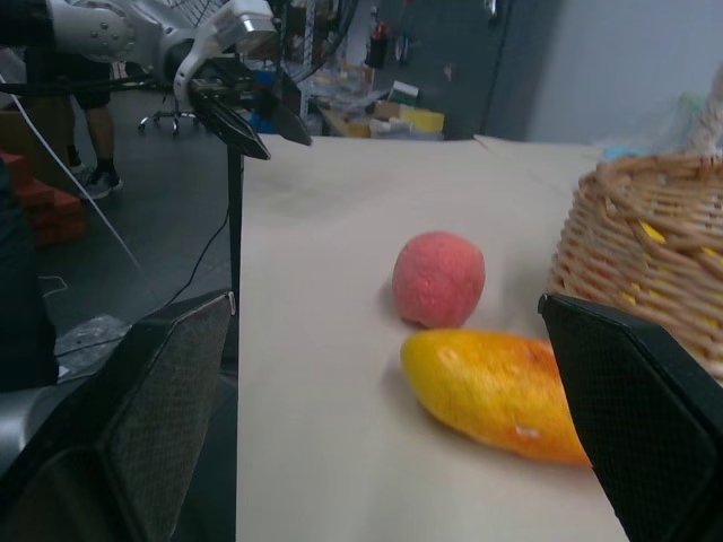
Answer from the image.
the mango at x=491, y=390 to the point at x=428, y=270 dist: 3.8 inches
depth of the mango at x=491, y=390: 7.6 inches
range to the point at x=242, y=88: 15.7 inches
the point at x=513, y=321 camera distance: 12.2 inches
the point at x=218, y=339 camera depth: 3.6 inches
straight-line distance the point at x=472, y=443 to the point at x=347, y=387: 2.8 inches
